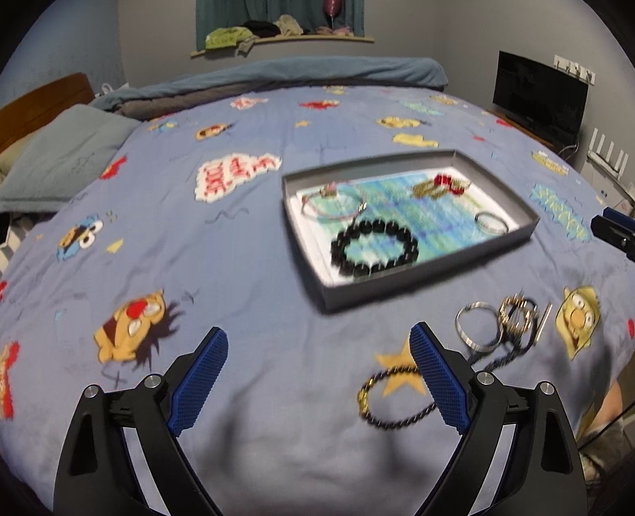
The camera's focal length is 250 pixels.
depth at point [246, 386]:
0.157 m.
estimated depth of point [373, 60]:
0.932 m.
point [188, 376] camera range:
0.071 m.
